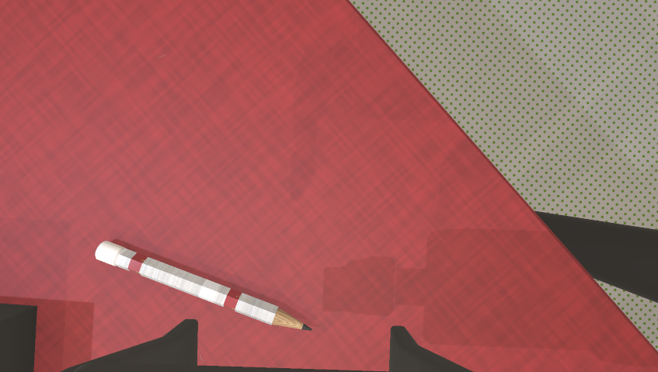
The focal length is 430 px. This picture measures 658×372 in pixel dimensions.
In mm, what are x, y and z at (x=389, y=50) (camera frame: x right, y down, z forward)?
(33, -74, 235)

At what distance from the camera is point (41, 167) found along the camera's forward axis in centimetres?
23.9

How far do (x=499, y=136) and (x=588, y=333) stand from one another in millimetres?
910

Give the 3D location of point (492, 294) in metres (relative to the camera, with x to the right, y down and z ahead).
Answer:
(0.090, 0.060, 0.235)

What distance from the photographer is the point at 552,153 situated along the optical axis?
1.07 meters

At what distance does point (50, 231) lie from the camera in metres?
0.24

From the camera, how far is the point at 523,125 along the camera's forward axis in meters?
1.07

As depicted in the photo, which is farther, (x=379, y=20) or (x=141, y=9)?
(x=379, y=20)

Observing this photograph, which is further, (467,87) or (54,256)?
(467,87)

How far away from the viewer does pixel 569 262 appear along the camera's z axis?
23.4cm

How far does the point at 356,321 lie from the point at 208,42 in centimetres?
17.5

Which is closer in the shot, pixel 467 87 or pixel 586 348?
pixel 586 348

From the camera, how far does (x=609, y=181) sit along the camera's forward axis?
3.511 feet

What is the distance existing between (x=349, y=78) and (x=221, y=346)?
6.50 inches

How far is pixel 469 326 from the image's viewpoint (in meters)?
0.24

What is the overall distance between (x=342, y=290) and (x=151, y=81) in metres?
0.16

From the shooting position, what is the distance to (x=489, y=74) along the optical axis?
107.2cm
